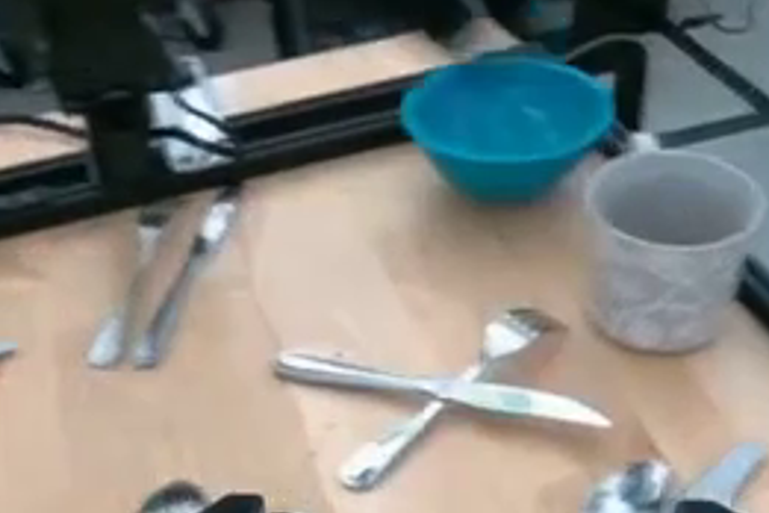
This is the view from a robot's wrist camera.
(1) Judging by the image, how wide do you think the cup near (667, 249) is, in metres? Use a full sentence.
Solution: For the cup near (667, 249), the width is 0.088 m.
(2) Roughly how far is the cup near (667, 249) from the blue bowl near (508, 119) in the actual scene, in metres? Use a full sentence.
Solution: The Euclidean distance from the cup near (667, 249) to the blue bowl near (508, 119) measures 0.262 m.
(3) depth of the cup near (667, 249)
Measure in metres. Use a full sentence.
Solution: The distance from the camera to the cup near (667, 249) is 0.540 m.
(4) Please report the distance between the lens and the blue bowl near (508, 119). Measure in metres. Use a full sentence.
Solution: From where the picture was taken, the blue bowl near (508, 119) is about 0.759 m away.
